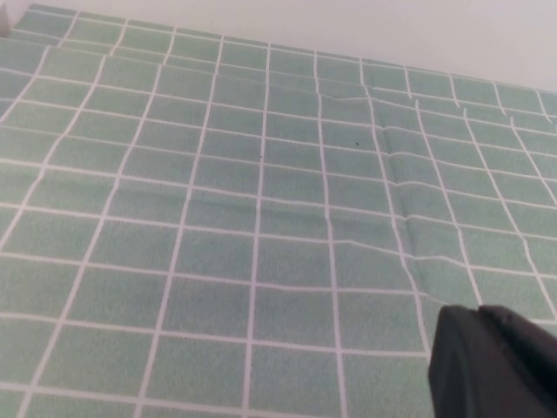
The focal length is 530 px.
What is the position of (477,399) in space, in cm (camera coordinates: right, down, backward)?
(2.9, 2.6, -7.6)

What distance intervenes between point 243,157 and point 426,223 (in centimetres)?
15.9

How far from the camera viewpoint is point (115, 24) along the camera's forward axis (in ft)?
1.985

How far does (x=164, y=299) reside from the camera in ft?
1.055

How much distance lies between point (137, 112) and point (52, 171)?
10.7 centimetres

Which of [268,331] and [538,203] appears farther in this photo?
[538,203]

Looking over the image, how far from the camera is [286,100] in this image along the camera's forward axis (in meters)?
0.537

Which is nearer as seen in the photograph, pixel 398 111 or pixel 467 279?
pixel 467 279

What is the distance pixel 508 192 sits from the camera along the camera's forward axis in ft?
1.567

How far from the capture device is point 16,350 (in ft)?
0.928

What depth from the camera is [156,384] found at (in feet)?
0.919

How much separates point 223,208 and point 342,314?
12.0cm

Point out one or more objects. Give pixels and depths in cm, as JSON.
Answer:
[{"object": "green cloth", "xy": [261, 192], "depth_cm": 41.5}]

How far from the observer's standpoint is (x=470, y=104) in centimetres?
60.0

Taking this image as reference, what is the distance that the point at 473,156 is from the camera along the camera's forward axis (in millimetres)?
515

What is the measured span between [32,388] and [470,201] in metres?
0.361

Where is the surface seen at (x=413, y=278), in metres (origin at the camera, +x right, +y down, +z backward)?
(0.100, 0.044, -0.374)

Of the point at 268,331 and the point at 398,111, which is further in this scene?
the point at 398,111
